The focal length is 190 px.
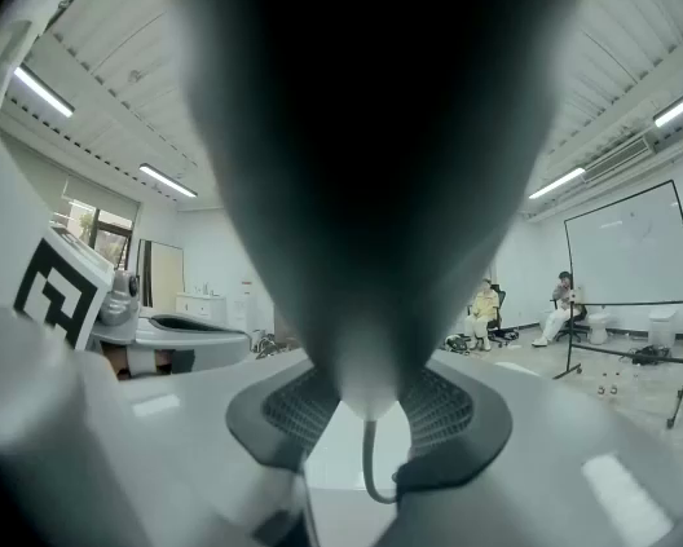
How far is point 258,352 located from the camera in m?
2.779

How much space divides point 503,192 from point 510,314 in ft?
15.179

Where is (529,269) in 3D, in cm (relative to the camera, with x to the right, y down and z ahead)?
(398.6, 1.9, 308.0)

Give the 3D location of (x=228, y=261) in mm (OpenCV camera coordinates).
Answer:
(-2379, -205, 3923)

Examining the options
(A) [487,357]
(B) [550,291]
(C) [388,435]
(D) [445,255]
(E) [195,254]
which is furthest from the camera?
(E) [195,254]

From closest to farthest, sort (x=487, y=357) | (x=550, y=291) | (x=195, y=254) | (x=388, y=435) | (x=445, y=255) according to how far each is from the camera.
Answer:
(x=445, y=255) < (x=388, y=435) < (x=487, y=357) < (x=550, y=291) < (x=195, y=254)

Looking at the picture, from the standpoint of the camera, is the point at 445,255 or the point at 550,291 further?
the point at 550,291

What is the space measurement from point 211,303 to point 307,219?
4.277 meters

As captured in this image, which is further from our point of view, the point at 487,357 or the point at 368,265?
the point at 487,357

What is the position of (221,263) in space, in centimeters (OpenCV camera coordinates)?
(-254.8, -17.7, 394.3)

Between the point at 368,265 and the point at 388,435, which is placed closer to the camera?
the point at 368,265

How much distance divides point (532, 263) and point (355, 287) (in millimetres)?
5066

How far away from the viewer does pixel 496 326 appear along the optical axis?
2.568 meters

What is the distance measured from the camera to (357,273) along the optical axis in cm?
6.7

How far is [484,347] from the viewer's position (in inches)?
97.70

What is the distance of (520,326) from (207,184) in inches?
268.02

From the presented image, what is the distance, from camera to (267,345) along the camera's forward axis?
9.413ft

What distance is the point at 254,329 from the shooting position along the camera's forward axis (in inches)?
146.09

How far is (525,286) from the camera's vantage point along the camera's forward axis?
3082 millimetres

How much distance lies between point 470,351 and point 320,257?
10.972 feet

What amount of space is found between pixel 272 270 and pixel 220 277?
4.593 m

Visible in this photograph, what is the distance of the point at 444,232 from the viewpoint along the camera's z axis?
0.059 m

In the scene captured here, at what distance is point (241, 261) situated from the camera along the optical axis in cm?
387.4
